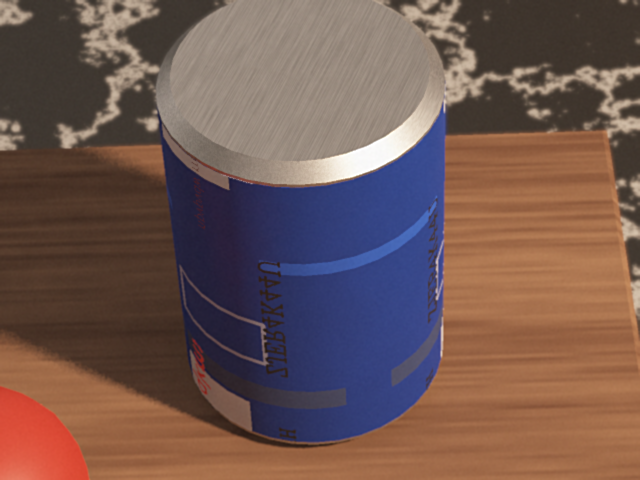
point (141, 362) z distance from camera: 0.604 m.
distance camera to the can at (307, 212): 0.509 m.
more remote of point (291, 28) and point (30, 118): Point (30, 118).
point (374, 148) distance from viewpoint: 0.506 m.
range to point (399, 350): 0.560 m.
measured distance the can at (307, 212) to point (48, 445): 0.089 m.
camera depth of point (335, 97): 0.518 m.
